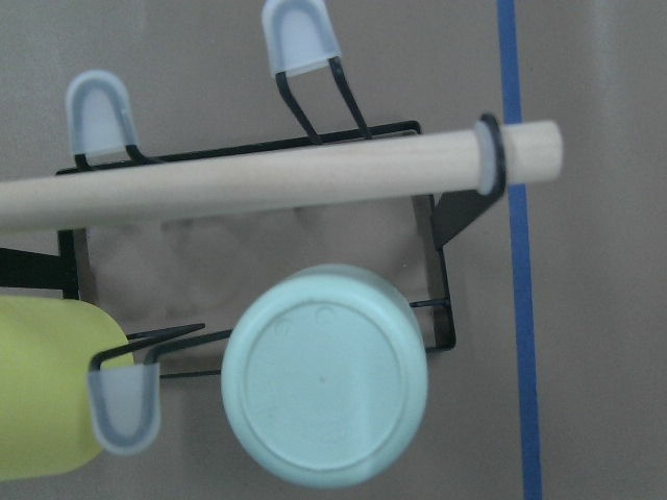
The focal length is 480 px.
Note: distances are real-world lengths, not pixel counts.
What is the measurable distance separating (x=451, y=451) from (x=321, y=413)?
174 mm

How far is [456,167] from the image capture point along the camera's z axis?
0.348ft

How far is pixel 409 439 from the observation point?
13.3cm

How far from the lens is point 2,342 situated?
15.6cm

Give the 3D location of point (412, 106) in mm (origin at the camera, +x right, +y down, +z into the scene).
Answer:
(48, -88, 293)

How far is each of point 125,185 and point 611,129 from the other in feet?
0.895

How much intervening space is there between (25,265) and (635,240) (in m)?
0.339

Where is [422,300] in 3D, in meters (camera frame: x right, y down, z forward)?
(0.052, 0.028, 0.282)

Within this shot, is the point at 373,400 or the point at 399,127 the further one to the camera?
the point at 399,127

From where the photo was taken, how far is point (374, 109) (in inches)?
11.62

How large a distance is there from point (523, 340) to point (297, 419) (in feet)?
0.608

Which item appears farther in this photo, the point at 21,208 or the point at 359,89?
the point at 359,89

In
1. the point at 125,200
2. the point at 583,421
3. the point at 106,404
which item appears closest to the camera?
the point at 125,200

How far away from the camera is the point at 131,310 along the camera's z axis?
0.302 metres

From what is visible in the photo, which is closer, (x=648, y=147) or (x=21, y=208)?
(x=21, y=208)

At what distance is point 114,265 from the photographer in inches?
12.04

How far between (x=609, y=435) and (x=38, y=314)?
0.945ft

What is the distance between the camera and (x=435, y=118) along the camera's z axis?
0.291 meters

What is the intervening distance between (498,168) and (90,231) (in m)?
0.280

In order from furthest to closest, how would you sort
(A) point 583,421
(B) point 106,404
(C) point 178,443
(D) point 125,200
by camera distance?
(C) point 178,443 → (A) point 583,421 → (B) point 106,404 → (D) point 125,200

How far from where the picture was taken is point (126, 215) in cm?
11.3

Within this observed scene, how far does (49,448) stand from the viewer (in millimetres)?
169

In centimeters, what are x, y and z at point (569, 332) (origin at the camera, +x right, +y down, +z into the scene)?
(13.3, 4.6, 27.4)
